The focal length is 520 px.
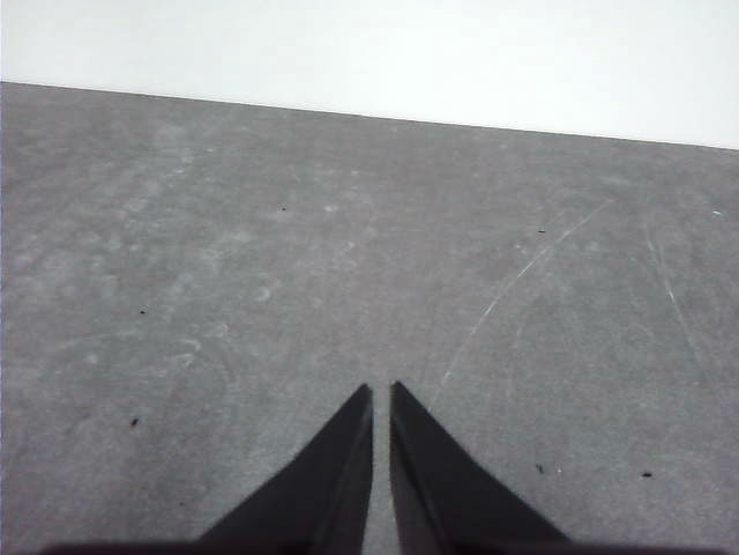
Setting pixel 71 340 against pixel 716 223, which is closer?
pixel 71 340

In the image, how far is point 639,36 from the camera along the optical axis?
1.992ft

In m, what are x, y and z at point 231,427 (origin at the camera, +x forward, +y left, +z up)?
(0.255, 0.072, -0.074)

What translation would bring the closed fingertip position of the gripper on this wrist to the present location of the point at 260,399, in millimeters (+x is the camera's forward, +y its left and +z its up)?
(149, 63, -35)

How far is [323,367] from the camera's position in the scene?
29.6cm

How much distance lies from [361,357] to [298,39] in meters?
0.48

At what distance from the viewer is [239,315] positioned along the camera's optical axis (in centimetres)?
32.7

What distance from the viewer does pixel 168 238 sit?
39.5cm

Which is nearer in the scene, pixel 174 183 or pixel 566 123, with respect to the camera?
pixel 174 183

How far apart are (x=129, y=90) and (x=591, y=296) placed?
62.1 cm

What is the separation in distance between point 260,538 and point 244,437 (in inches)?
7.71

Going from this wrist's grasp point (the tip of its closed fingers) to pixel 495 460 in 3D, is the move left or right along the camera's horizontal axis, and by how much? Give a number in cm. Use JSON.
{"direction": "right", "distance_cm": 5.6}

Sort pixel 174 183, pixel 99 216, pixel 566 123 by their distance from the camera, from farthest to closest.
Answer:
pixel 566 123 → pixel 174 183 → pixel 99 216

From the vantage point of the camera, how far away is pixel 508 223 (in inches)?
18.37

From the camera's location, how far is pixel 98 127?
0.57 meters

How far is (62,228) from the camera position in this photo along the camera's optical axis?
15.53 inches

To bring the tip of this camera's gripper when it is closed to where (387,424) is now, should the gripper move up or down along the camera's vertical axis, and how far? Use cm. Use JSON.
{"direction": "down", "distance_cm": 4.6}

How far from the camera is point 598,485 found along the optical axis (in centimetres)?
24.7

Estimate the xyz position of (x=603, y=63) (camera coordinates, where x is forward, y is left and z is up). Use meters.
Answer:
(0.626, -0.269, 0.255)

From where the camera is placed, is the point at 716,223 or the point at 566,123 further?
the point at 566,123

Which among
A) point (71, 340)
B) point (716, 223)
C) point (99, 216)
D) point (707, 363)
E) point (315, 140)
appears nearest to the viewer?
point (71, 340)

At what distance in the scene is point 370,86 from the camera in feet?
2.17

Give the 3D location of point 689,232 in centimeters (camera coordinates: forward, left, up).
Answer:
(48.3, -28.7, 4.0)

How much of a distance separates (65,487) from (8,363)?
0.09 metres

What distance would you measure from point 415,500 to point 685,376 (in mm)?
293

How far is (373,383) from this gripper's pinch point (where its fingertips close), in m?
0.17

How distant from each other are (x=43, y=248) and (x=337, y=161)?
0.943 feet
